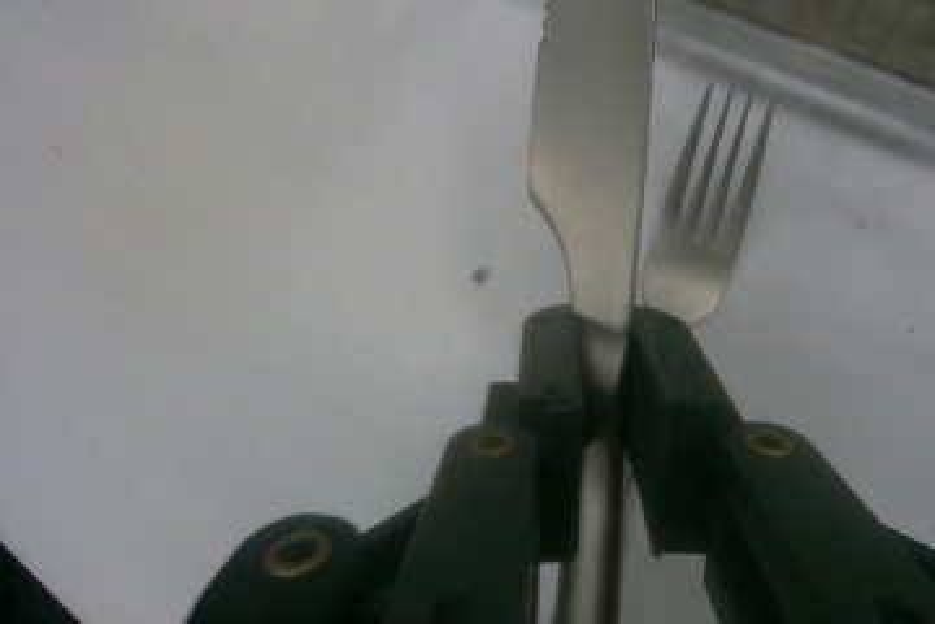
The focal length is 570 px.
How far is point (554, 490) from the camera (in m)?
0.071
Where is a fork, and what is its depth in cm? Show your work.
Pixel: (697, 232)
Opposite edges: (668, 194), (745, 218)
Apparent size = √((745 − 668)² + (218 − 194)²) = 81 px
Real size ≈ 2.3 cm
Distance from the camera = focal length × real size / apparent size = 570 × 2.3 / 81 = 16.2 cm
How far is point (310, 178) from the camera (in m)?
0.188
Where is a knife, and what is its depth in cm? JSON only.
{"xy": [590, 110], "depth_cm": 9.3}
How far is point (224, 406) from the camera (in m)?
0.175
